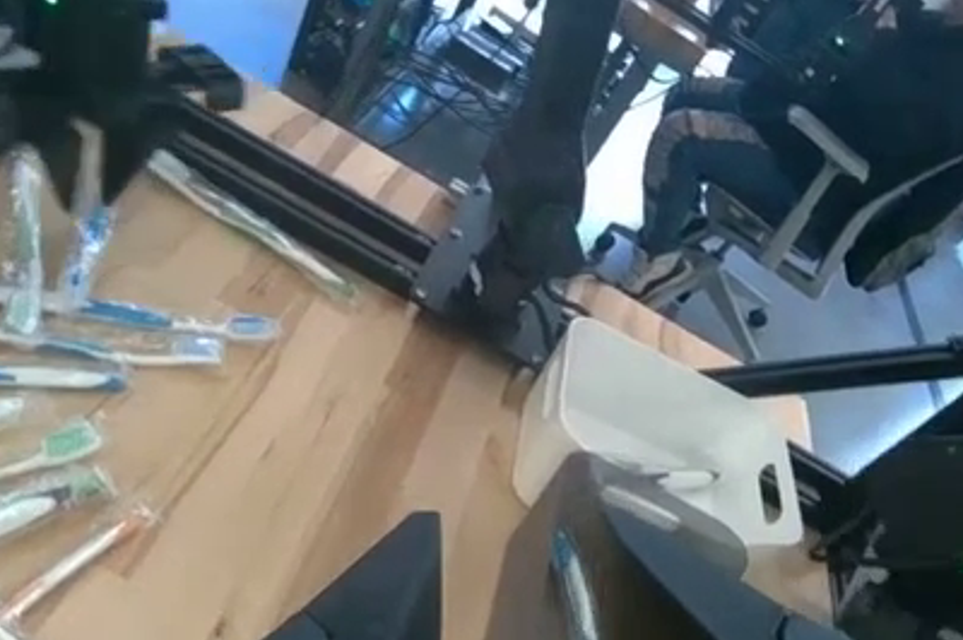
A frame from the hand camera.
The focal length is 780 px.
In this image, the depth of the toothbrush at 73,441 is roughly 17 inches.
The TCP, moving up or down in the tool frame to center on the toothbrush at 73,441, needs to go 4 inches down.
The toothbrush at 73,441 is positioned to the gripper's left.
